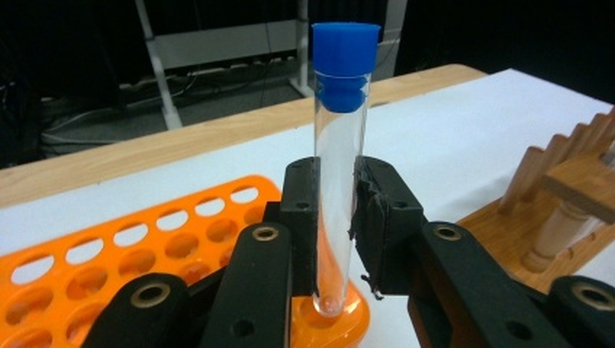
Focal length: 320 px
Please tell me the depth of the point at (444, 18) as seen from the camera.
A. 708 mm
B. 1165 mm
B
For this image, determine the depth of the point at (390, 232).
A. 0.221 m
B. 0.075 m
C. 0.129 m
B
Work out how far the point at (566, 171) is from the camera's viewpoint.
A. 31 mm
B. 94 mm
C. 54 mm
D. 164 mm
D
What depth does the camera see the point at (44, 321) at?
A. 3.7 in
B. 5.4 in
B
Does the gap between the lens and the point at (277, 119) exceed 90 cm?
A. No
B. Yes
A
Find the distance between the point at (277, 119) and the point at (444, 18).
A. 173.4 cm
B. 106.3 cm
B
